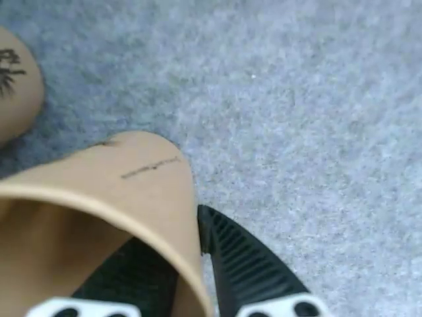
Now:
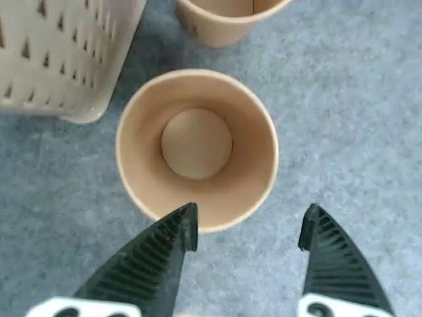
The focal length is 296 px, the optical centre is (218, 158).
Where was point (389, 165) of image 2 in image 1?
[332, 214]
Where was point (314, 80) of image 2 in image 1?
[183, 135]
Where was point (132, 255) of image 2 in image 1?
on the gripper
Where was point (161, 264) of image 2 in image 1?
on the gripper
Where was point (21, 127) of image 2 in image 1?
out of view
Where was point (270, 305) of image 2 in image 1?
out of view
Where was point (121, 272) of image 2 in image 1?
on the gripper
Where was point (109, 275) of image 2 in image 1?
on the gripper
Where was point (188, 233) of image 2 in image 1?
on the gripper
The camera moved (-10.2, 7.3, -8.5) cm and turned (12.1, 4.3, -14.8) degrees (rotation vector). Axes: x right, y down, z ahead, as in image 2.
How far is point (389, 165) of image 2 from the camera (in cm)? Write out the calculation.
In image 1: (332, 214)
Lens distortion: small
With the camera's turn undone = (332, 214) rotated by (-12.1, -4.3, 14.8) degrees = (288, 306)
Disparity in y = 306 - 165 = 141 px
Pixels from centre = 306 - 158 = 148 px
Depth = (focal length * move down - pixels from centre * move ahead) / disparity = (296 * 7.3 - 148 * (-8.5)) / 141 = (2160.8 - (-1258)) / 141 = 3418.8 / 141 = 24.2 cm
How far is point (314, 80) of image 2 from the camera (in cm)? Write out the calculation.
In image 1: (183, 135)
Lens distortion: small
With the camera's turn undone = (183, 135) rotated by (-12.1, -4.3, 14.8) degrees = (159, 186)
Disparity in x = 159 - 314 = -155 px
Pixels from centre = 159 - 218 = -59 px
Depth = (focal length * move right - pixels from centre * move ahead) / disparity = (296 * (-10.2) - (-59) * (-8.5)) / (-155) = (-3019.2 - 501.5) / (-155) = -3520.7 / (-155) = 22.7 cm
